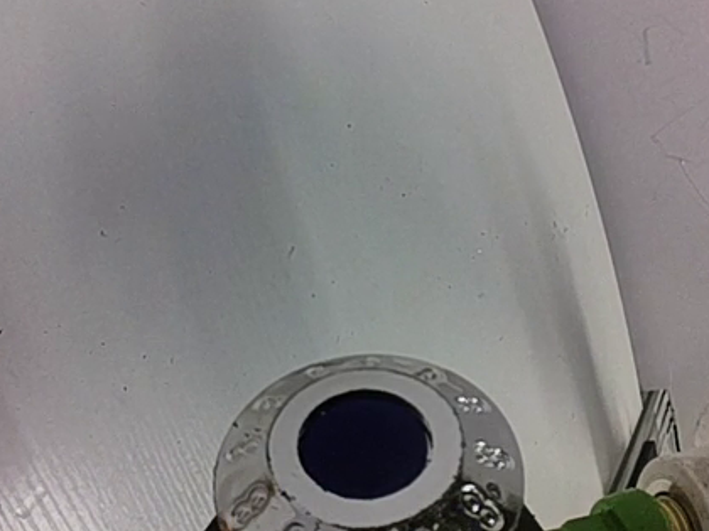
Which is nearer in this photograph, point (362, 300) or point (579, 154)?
point (362, 300)

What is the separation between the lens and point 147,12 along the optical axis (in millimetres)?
226

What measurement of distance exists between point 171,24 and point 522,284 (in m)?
0.34

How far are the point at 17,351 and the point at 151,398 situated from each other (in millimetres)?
55

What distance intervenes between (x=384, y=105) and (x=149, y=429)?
0.783ft

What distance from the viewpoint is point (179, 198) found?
0.23m

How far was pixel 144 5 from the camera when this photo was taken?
22.5cm

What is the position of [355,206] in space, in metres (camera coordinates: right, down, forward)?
(0.000, -0.032, 0.313)

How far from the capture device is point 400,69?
0.37 meters

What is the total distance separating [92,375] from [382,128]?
0.23m

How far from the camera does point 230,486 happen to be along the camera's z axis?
2.78 inches

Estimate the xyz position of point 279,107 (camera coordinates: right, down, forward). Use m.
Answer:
(-0.038, -0.080, 0.281)

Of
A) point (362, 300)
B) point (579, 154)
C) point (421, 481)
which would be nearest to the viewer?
point (421, 481)

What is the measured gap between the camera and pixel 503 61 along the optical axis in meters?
0.51

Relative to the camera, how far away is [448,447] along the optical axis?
2.61 inches

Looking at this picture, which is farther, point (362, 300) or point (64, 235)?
point (362, 300)

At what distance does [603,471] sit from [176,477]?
49.5 cm

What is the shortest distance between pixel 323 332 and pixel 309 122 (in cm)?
11.0

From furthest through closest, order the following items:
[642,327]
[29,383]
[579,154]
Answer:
[642,327] > [579,154] > [29,383]

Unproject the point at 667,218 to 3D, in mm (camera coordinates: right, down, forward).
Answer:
(381, -52, 628)

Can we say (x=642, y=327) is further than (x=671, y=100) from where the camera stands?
Yes

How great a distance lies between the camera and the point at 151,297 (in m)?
0.21

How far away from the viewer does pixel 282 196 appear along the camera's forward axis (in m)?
0.27
